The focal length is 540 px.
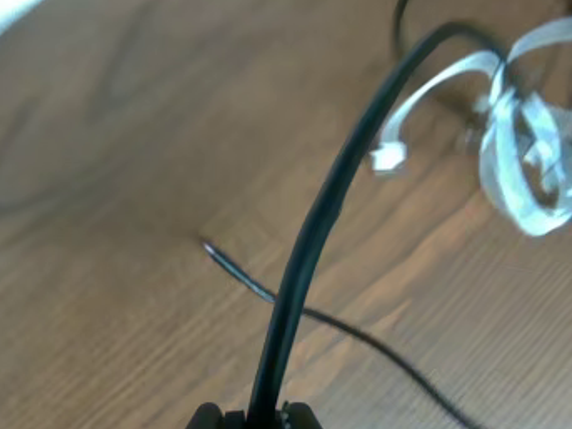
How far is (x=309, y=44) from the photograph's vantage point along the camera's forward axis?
39.3 centimetres

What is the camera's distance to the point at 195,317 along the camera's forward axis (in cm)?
33.6

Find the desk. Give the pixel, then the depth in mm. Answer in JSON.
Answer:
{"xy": [52, 276], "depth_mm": 345}

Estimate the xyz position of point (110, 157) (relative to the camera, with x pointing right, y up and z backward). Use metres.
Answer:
(-0.121, 0.039, -0.369)

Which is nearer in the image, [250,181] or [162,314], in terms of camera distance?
[162,314]

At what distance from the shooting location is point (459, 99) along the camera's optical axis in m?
0.378

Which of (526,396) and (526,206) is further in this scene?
(526,206)

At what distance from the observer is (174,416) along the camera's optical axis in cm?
31.8

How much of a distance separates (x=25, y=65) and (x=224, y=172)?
172 millimetres

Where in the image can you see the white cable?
(561, 132)

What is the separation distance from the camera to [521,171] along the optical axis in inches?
14.21

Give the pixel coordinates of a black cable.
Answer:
(306, 251)

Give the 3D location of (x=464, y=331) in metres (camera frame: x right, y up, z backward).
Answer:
(0.108, -0.071, -0.332)

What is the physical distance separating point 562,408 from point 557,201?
0.127 metres

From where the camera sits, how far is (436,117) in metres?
0.374

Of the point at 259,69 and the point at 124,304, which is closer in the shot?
the point at 124,304

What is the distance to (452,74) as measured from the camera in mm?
384

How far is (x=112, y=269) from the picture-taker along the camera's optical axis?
0.346m

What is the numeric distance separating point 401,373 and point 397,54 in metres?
0.217

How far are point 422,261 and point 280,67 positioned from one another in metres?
0.166
